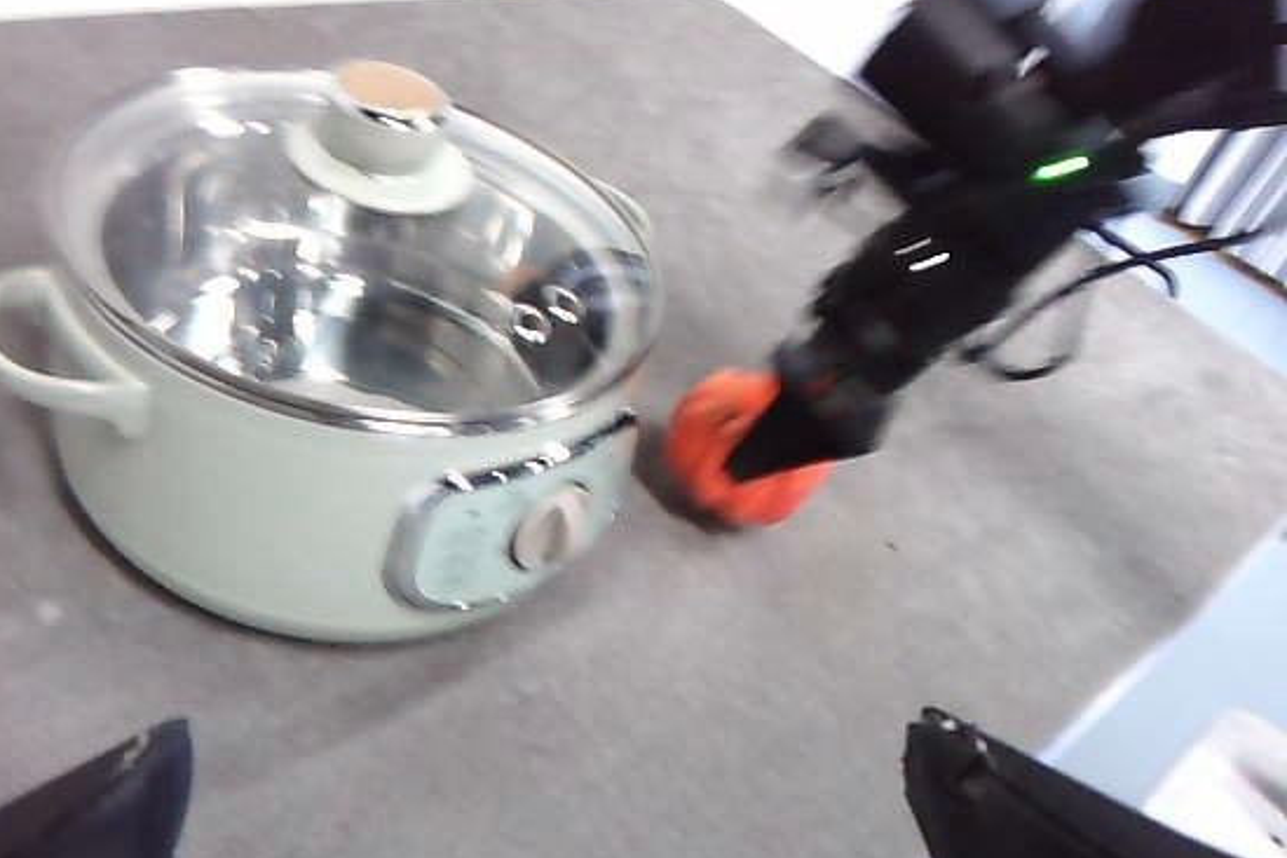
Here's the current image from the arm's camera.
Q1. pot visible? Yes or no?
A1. Yes.

